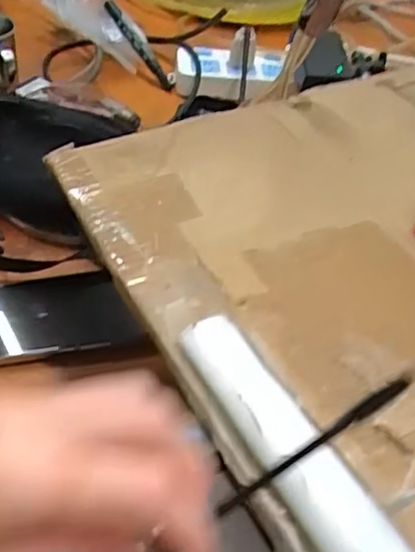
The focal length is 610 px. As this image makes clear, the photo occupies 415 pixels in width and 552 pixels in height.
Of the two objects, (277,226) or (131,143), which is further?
(131,143)

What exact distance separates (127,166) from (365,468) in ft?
0.754

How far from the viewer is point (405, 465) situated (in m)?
0.237

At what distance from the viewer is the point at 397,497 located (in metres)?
0.226

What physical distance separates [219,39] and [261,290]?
57.2 centimetres

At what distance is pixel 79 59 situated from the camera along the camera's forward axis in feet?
2.592

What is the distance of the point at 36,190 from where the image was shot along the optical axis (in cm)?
51.0

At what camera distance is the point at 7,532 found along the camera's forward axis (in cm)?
15.6

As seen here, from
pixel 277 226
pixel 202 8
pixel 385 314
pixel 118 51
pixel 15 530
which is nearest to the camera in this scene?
pixel 15 530

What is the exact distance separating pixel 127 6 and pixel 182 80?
0.813ft

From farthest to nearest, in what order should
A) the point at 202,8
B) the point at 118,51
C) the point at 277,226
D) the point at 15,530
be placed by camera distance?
the point at 202,8 > the point at 118,51 > the point at 277,226 > the point at 15,530

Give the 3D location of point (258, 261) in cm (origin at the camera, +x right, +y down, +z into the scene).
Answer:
(2.5, -0.7, 31.8)

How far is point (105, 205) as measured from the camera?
35.6cm

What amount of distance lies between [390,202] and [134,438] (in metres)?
0.254

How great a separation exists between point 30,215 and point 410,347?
354 mm

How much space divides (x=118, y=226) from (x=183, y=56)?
453mm

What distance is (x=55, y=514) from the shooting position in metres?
0.157

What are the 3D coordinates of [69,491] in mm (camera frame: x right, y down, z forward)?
(-37, 58, 156)

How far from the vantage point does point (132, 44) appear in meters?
0.728

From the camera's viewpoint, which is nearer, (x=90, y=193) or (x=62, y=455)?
(x=62, y=455)

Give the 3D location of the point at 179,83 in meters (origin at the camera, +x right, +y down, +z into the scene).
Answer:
(-0.034, -0.220, 0.724)

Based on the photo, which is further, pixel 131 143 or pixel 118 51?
pixel 118 51

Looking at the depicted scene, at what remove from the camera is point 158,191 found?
367mm
